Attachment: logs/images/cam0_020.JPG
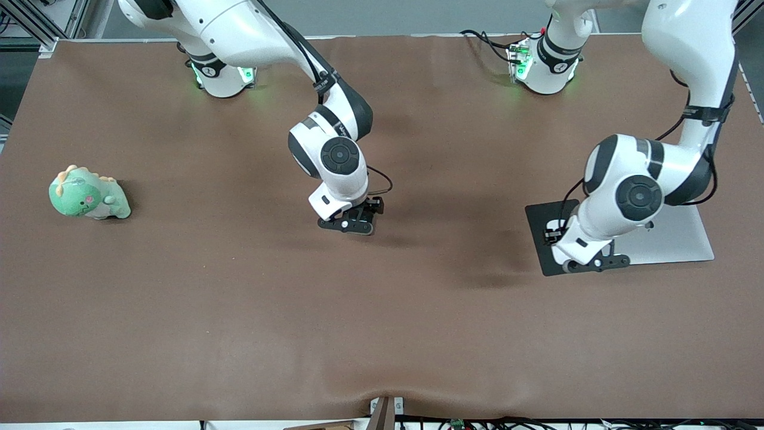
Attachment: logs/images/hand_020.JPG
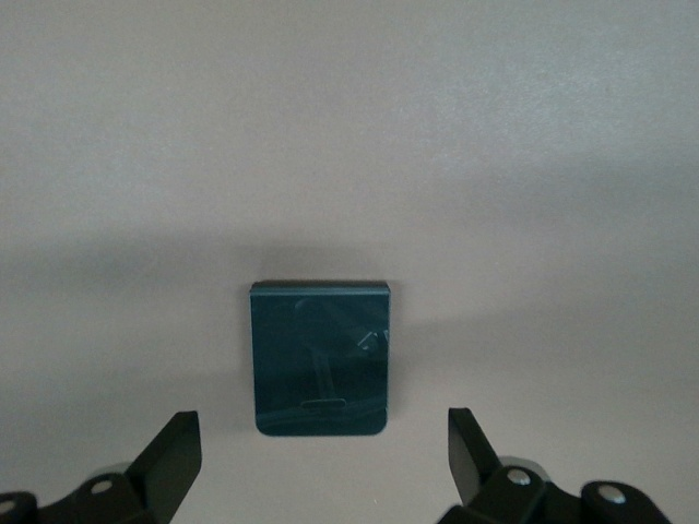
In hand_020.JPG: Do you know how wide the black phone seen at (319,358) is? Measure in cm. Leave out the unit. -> 6.8
